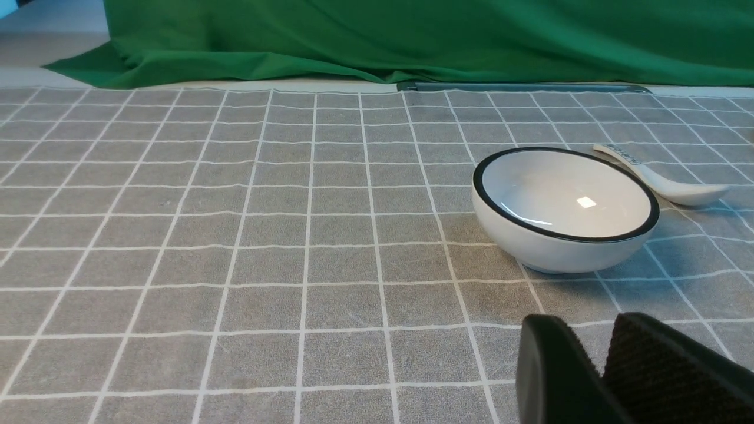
Prompt: What width must the gripper clear to close on the black-rimmed bowl, in mm?
Response: 110 millimetres

Prompt: Estimate the distance that separates the printed spoon at (676, 191) and the black-rimmed bowl at (563, 212). Use mm.
Response: 125 millimetres

Prompt: closer one? the black-rimmed bowl / the printed spoon
Response: the black-rimmed bowl

